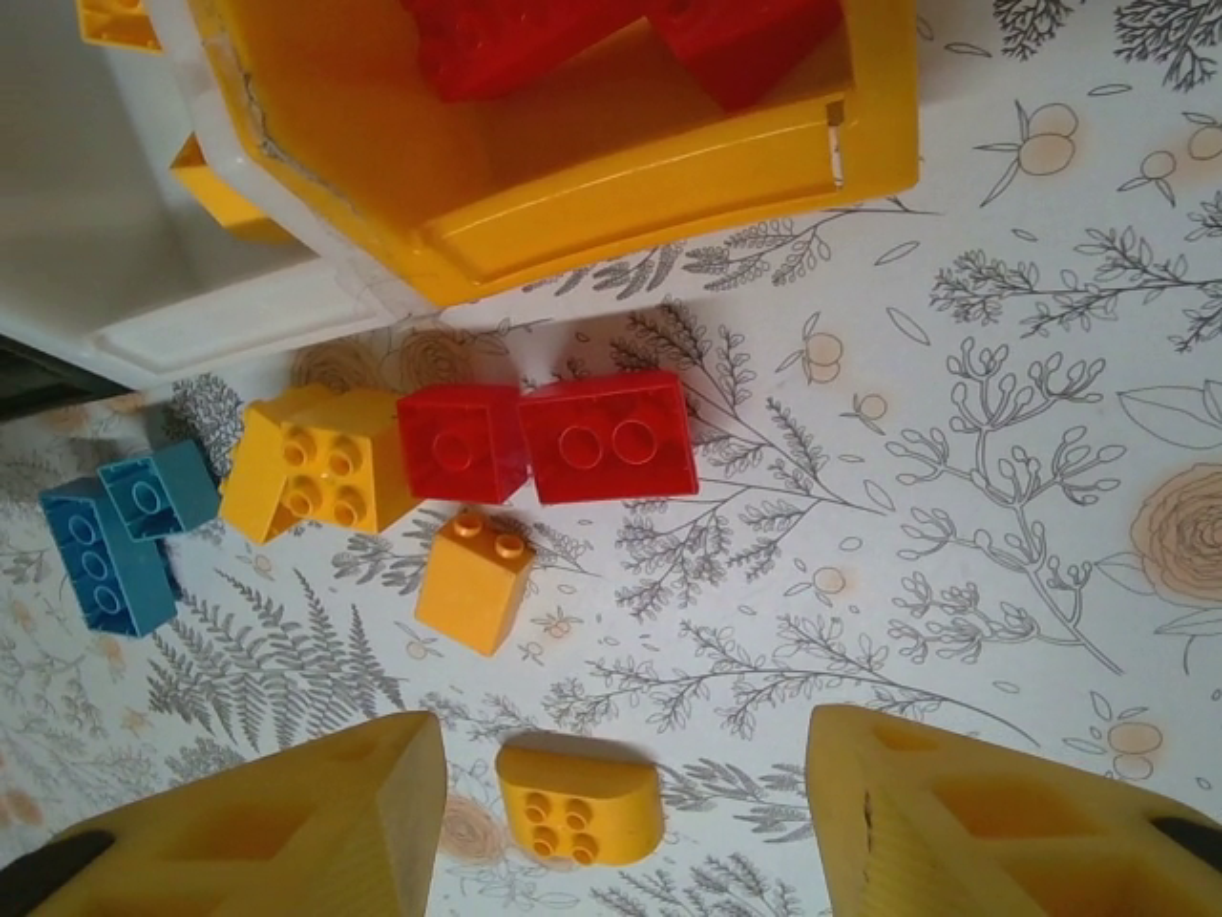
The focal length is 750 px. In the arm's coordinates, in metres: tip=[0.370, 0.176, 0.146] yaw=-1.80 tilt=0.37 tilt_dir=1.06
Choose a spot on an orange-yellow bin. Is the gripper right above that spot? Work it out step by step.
Orange-yellow bin: pixel (669, 182)
Where the gripper would land: (781, 436)
Gap right in the picture ≈ -0.021 m
Gap up in the picture ≈ 0.067 m
Picture right, in the arm's axes = (cos(yaw), sin(yaw)) = (cos(-1.80), sin(-1.80)) = (-0.227, -0.974)
Picture up, in the arm's axes = (-sin(yaw), cos(yaw)) = (0.974, -0.227)
Move = gap right * picture right + gap up * picture up = -0.021 * (-0.227, -0.974) + 0.067 * (0.974, -0.227) = (0.070, 0.005) m
Target = tip + move = (0.370, 0.176) + (0.070, 0.005) = (0.440, 0.181) m
Length of the move = sqrt(0.070^2 + 0.005^2) = 0.070 m
Lined up (within 0.02 m)? 0.070 >= 0.02, so no
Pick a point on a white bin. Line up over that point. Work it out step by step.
White bin: pixel (193, 268)
Where the gripper would land: (781, 436)
Gap right in the picture ≈ -0.199 m
Gap up in the picture ≈ 0.044 m
Picture right, in the arm's axes = (cos(yaw), sin(yaw)) = (cos(-1.80), sin(-1.80)) = (-0.227, -0.974)
Picture up, in the arm's axes = (-sin(yaw), cos(yaw)) = (0.974, -0.227)
Move = gap right * picture right + gap up * picture up = -0.199 * (-0.227, -0.974) + 0.044 * (0.974, -0.227) = (0.088, 0.184) m
Target = tip + move = (0.370, 0.176) + (0.088, 0.184) = (0.458, 0.360) m
Length of the move = sqrt(0.088^2 + 0.184^2) = 0.204 m
Lined up before moving (within 0.02 m)? 0.204 >= 0.02, so no
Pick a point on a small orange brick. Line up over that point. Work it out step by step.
Small orange brick: pixel (472, 579)
Where the gripper would land: (781, 436)
Gap right in the picture ≈ -0.095 m
Gap up in the picture ≈ -0.054 m
Picture right, in the arm's axes = (cos(yaw), sin(yaw)) = (cos(-1.80), sin(-1.80)) = (-0.227, -0.974)
Picture up, in the arm's axes = (-sin(yaw), cos(yaw)) = (0.974, -0.227)
Move = gap right * picture right + gap up * picture up = -0.095 * (-0.227, -0.974) + (-0.054) * (0.974, -0.227) = (-0.031, 0.105) m
Target = tip + move = (0.370, 0.176) + (-0.031, 0.105) = (0.339, 0.281) m
Length of the move = sqrt((-0.031)^2 + 0.105^2) = 0.109 m
Lined up before moving (within 0.02 m)? 0.109 >= 0.02, so no
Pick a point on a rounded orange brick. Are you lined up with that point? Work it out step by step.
Rounded orange brick: pixel (577, 809)
Where the gripper would land: (781, 436)
Gap right in the picture ≈ -0.060 m
Gap up in the picture ≈ -0.138 m
Picture right, in the arm's axes = (cos(yaw), sin(yaw)) = (cos(-1.80), sin(-1.80)) = (-0.227, -0.974)
Picture up, in the arm's axes = (-sin(yaw), cos(yaw)) = (0.974, -0.227)
Move = gap right * picture right + gap up * picture up = -0.060 * (-0.227, -0.974) + (-0.138) * (0.974, -0.227) = (-0.121, 0.090) m
Target = tip + move = (0.370, 0.176) + (-0.121, 0.090) = (0.249, 0.266) m
Length of the move = sqrt((-0.121)^2 + 0.090^2) = 0.151 m
Lined up (within 0.02 m)? 0.151 >= 0.02, so no
